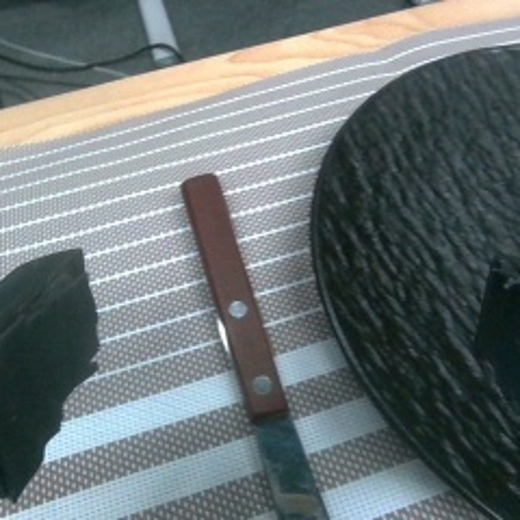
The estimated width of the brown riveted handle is 1.4 cm.
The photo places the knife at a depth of 13.9 cm.
